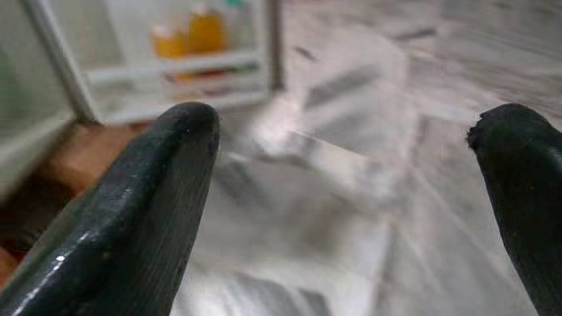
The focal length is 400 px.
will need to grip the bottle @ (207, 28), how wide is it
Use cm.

7.0cm

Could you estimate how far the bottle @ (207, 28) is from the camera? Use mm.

805mm

